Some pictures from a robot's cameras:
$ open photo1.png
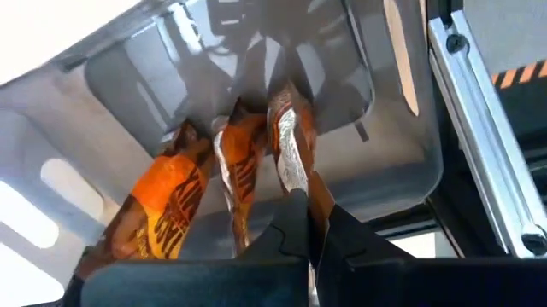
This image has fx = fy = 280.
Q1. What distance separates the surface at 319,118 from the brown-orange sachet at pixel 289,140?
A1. About 0.091 m.

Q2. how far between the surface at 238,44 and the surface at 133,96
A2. About 0.085 m.

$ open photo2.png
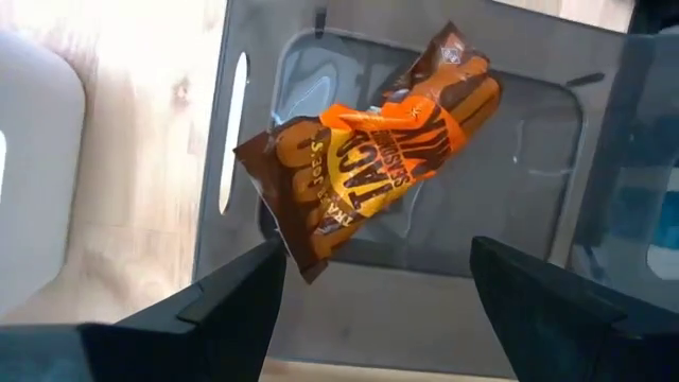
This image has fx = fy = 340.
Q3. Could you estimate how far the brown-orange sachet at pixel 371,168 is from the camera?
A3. About 0.145 m.

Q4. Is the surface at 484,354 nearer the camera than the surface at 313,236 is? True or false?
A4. False.

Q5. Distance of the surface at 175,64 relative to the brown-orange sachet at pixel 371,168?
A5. About 0.112 m.

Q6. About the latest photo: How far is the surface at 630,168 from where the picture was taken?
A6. About 0.210 m.

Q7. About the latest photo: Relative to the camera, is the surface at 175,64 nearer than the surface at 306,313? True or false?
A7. True.

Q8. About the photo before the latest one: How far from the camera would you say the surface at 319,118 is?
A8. About 0.205 m.

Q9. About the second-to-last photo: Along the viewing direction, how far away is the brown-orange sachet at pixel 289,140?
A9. About 0.120 m.

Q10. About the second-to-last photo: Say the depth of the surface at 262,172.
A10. About 0.235 m.

